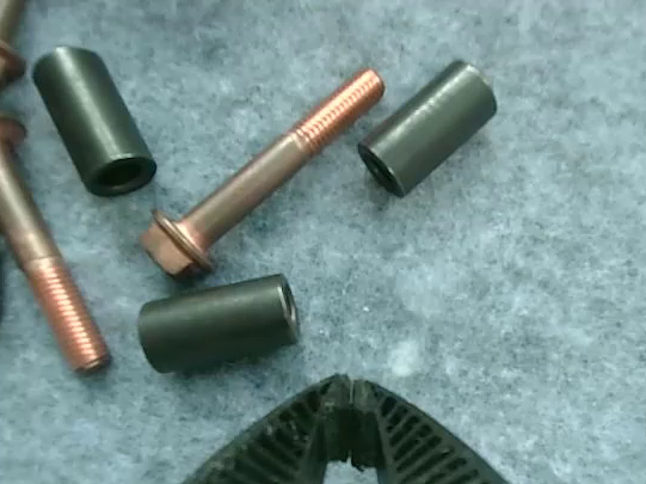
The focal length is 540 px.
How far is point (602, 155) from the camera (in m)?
0.146
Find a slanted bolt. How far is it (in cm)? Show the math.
Location: (264, 161)
Opposite edges: (154, 259), (352, 123)
Apparent size = sqrt((352 - 154)^2 + (259 - 123)^2) = 240 px
True size ≈ 6.1 cm
Distance from the camera = focal length * true size / apparent size = 540 * 6.1 / 240 = 13.7 cm
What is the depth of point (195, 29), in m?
0.150
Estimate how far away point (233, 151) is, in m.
0.145
